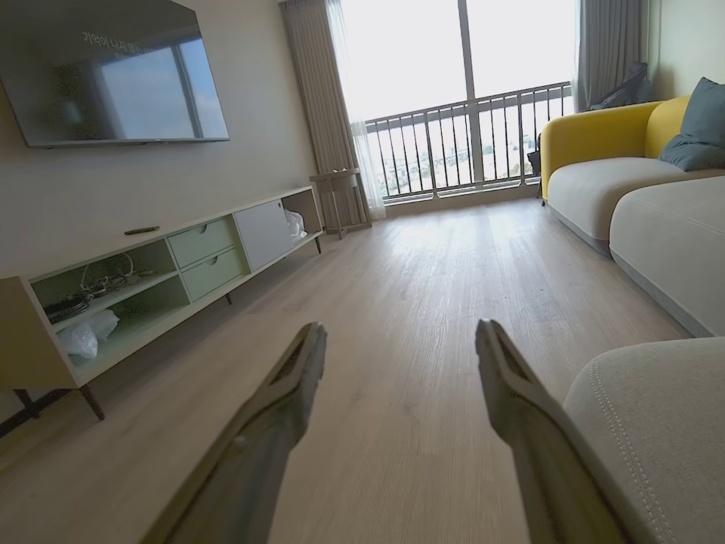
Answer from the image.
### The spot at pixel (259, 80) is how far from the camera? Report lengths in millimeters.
2796

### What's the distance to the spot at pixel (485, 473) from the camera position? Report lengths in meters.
0.722

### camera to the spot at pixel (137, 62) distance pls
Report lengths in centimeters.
175.8

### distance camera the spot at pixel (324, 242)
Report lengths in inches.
120.2

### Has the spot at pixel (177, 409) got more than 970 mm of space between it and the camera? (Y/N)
Y.

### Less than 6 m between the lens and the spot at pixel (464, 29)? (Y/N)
Y.

